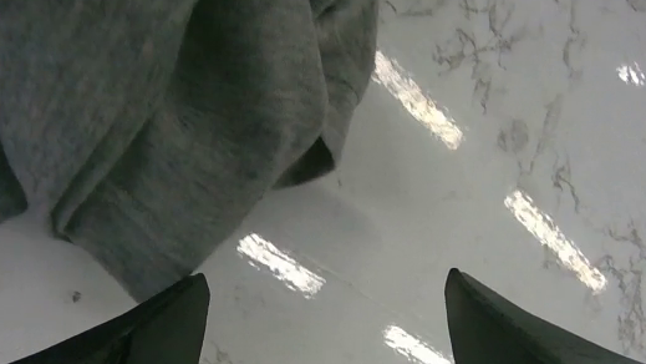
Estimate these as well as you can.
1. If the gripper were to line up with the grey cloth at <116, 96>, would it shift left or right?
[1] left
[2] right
[1] left
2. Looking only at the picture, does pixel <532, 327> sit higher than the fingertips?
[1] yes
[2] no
[2] no
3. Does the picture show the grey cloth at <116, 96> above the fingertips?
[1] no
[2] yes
[2] yes
